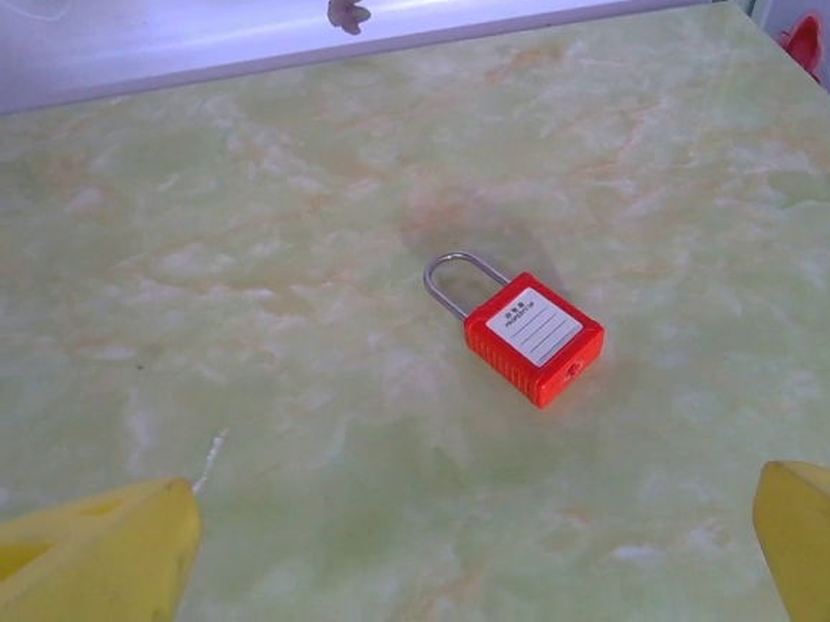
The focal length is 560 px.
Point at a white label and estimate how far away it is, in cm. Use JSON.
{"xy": [532, 323], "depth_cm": 23.0}
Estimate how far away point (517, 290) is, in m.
0.242
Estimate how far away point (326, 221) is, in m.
0.307
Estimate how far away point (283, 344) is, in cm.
25.8
